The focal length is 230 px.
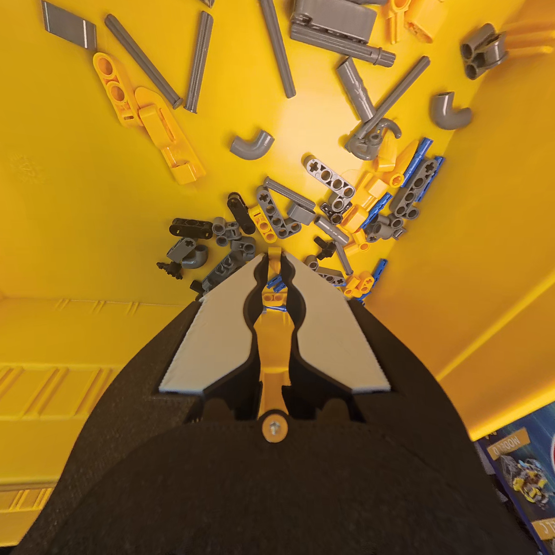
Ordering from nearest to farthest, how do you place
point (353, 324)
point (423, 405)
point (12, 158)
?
point (423, 405), point (353, 324), point (12, 158)

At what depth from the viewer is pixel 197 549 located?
1.45 inches

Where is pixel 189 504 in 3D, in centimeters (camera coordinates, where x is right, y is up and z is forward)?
(-1.6, -4.0, 4.1)

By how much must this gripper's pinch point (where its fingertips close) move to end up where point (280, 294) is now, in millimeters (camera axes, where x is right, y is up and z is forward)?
(2, -27, 20)

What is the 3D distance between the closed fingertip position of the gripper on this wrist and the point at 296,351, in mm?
88

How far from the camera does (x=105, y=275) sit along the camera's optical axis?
156 millimetres

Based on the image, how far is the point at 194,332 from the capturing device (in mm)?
80

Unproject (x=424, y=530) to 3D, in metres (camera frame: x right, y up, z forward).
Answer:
(0.024, -0.042, 0.039)

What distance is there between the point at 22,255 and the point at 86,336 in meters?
0.061

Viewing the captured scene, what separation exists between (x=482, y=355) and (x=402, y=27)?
0.450 ft

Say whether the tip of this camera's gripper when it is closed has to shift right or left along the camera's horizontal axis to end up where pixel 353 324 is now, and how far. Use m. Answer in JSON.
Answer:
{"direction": "right", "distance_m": 0.027}

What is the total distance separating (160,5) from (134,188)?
7.2cm

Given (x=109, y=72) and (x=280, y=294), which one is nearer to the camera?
(x=109, y=72)

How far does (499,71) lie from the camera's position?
97mm

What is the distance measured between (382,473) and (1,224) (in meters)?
0.204

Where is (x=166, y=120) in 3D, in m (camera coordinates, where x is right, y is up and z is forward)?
(-0.049, 0.070, 0.103)

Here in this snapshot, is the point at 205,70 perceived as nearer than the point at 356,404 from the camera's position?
No

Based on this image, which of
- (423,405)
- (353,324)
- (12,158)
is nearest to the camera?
(423,405)

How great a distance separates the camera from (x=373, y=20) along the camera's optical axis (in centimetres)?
8.6

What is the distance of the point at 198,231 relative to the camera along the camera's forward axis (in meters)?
0.131

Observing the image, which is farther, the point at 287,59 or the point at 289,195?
the point at 289,195

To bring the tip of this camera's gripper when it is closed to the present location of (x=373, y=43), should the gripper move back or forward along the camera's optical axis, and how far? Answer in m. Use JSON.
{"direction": "back", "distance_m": 0.059}

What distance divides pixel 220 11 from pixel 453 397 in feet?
0.626

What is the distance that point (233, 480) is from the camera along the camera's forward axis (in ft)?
0.144

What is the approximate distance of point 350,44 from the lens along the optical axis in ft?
0.295

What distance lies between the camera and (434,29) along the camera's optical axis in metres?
0.088

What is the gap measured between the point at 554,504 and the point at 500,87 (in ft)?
0.790
